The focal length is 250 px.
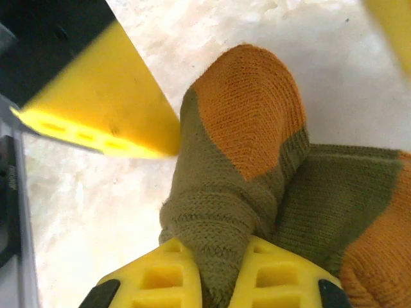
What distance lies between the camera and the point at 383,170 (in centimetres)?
9.7

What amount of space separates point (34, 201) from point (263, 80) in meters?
0.238

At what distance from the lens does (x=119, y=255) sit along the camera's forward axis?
0.490 feet

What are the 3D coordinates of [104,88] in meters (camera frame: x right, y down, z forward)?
(-0.040, -0.027, 0.100)

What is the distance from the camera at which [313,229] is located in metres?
0.098

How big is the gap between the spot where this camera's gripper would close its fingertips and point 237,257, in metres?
0.025

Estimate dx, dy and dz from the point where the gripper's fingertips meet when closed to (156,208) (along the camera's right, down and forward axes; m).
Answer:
(-0.030, -0.004, 0.058)

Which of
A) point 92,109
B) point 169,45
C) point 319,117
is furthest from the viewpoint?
point 169,45

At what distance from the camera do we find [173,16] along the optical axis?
25.7 cm

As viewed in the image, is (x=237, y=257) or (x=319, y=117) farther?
(x=319, y=117)

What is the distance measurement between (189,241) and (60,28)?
90 mm

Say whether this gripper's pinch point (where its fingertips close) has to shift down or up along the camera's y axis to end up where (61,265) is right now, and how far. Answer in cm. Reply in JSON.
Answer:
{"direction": "down", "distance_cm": 3.9}

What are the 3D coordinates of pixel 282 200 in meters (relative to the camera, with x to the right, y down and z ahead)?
(0.033, 0.019, 0.109)

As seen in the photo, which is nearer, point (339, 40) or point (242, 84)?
point (242, 84)

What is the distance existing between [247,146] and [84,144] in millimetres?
68

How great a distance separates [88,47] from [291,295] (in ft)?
0.354

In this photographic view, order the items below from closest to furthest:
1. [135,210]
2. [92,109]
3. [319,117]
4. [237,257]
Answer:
[237,257] < [92,109] < [319,117] < [135,210]

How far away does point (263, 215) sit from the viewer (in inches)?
3.49

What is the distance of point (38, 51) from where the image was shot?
0.087 metres

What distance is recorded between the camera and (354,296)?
0.265 feet

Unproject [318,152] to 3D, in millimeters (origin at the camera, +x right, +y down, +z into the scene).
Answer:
(51, -2, 113)

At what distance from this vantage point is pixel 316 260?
0.301 ft

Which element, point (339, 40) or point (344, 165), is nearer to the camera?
point (344, 165)

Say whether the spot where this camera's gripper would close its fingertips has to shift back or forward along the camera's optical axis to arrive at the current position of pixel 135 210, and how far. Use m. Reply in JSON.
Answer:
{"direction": "forward", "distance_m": 0.066}

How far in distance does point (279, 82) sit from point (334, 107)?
0.048 metres

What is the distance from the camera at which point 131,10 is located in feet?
1.089

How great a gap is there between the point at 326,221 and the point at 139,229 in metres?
0.103
